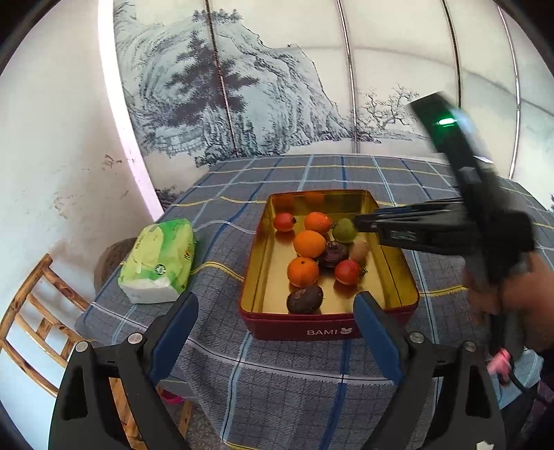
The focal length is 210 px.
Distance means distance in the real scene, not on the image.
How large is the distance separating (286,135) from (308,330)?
772 millimetres

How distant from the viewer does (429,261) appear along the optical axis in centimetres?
24.8

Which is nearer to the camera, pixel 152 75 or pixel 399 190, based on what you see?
pixel 399 190

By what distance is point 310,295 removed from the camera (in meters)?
0.213

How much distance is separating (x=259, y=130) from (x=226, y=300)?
730 mm

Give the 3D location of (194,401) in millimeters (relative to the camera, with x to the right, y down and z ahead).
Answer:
(-83, 170, 158)

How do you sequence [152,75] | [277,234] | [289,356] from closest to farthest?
[289,356], [277,234], [152,75]

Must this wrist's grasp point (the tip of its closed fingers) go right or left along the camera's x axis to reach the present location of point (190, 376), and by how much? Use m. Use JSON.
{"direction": "left", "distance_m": 0.083}

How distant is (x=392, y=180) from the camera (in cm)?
46.8

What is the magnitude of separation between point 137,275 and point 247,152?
0.724 meters

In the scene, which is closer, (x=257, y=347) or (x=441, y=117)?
(x=441, y=117)

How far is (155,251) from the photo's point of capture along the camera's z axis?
0.856ft

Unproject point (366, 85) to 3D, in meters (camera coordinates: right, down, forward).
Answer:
(0.350, -0.574, 0.612)

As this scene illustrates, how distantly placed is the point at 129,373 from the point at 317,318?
15.3 centimetres

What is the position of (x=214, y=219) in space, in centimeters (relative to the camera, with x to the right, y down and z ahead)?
(-12.0, -3.0, 41.1)

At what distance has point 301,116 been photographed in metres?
0.731

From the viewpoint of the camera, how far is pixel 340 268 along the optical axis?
9.50 inches

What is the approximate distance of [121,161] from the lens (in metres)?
0.808

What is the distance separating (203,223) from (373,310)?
378mm

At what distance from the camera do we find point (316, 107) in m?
0.701

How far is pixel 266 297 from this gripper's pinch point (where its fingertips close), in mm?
129

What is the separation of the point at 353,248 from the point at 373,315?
0.222 m

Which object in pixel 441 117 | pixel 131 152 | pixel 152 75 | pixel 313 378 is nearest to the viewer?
pixel 441 117

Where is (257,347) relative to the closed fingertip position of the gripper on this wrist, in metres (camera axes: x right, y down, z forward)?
(-0.018, 0.082, 0.071)

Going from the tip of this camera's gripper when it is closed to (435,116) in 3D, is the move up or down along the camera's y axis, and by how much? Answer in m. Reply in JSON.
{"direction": "up", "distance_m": 0.107}

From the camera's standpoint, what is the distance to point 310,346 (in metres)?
0.194

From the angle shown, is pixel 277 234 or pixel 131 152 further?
pixel 131 152
